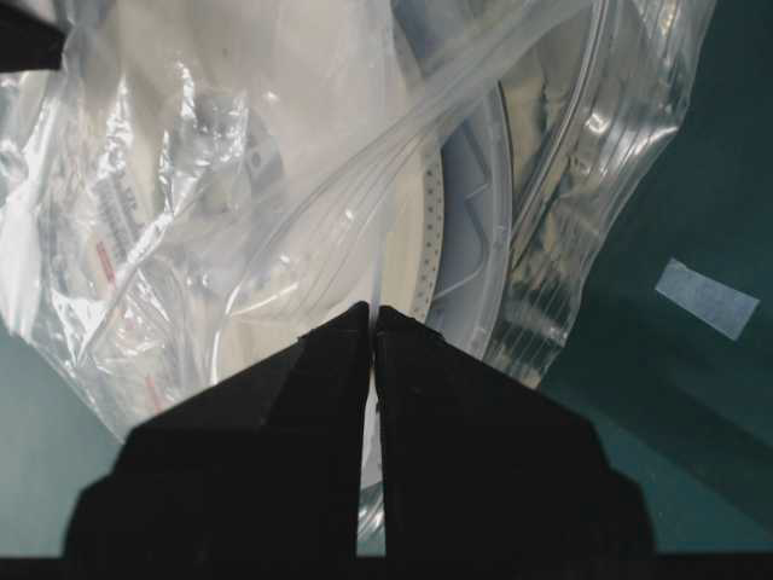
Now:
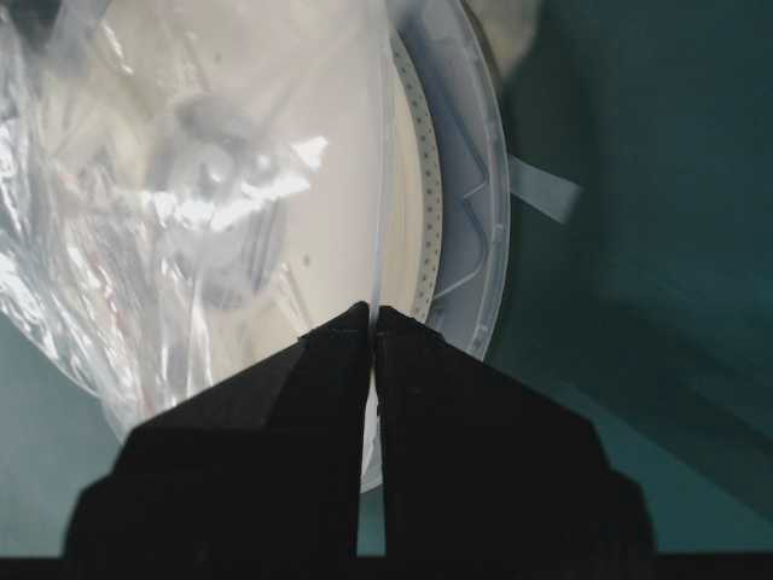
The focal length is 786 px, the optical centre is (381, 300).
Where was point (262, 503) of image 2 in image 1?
on the gripper
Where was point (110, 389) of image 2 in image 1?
hidden
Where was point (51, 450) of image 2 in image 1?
hidden
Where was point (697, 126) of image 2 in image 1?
out of view
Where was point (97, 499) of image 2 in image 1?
on the gripper
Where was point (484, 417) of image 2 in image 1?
on the gripper
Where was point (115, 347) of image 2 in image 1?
hidden
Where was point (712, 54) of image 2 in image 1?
out of view
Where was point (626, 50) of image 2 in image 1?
out of view
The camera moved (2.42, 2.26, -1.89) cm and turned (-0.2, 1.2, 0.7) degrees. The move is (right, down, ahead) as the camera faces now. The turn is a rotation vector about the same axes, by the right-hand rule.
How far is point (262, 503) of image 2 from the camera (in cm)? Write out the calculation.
Same point in image 1: it moves with the camera, so can't triangulate
Estimated depth ≈ 7.9 cm
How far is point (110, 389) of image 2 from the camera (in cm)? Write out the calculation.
Same point in image 1: hidden, so can't triangulate
Estimated depth ≈ 25.9 cm
